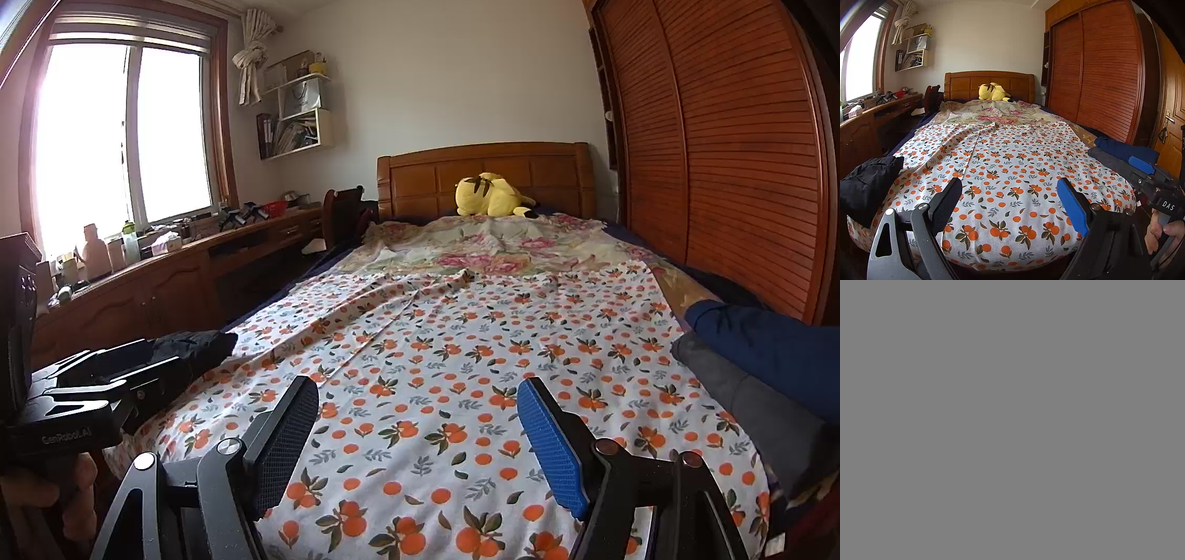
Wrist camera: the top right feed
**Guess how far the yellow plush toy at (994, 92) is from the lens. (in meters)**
1.705 meters

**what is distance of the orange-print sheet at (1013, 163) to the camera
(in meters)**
0.560 meters

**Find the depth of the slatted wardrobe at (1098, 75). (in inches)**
33.0 inches

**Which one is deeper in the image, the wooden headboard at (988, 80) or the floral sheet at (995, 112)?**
the wooden headboard

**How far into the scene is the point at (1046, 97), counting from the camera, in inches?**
70.7 inches

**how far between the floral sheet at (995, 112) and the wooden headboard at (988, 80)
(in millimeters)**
765 millimeters

